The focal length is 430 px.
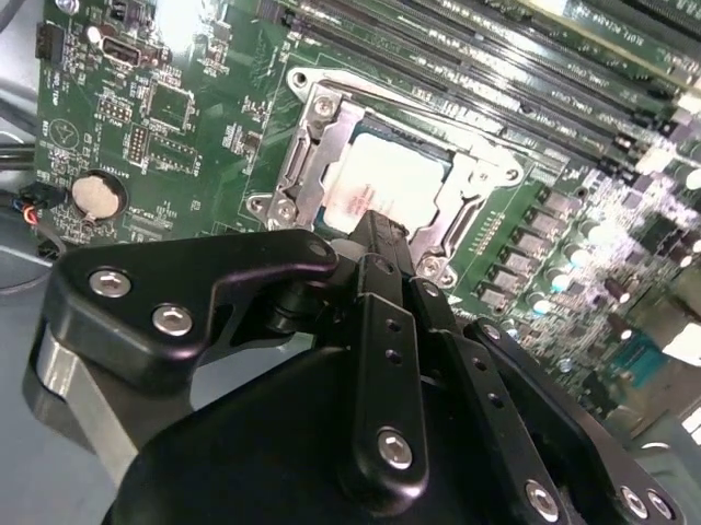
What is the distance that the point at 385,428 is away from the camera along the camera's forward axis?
2.57 inches

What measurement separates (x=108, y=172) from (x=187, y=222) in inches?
1.55

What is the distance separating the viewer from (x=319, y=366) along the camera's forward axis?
8.1 cm

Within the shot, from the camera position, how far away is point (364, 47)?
0.528ft

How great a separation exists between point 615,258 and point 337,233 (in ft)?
0.425

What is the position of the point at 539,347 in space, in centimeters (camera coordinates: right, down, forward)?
(10.0, 4.6, 22.7)

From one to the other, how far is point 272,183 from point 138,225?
0.068 metres

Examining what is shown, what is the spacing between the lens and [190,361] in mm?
68

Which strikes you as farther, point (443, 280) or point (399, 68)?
point (443, 280)

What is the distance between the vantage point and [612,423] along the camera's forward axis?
0.706 feet

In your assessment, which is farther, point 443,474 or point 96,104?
point 96,104

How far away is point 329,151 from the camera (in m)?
0.174

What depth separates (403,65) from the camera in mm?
163

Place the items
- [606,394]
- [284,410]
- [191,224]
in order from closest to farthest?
1. [284,410]
2. [191,224]
3. [606,394]

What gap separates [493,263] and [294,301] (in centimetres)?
12.6

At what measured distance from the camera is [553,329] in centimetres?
22.1

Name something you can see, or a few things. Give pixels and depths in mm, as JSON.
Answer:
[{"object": "metal-framed socket", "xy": [308, 148], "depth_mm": 176}, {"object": "green motherboard", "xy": [165, 121], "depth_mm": 179}]

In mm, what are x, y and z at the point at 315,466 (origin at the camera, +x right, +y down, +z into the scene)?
(-5, 30, 63)
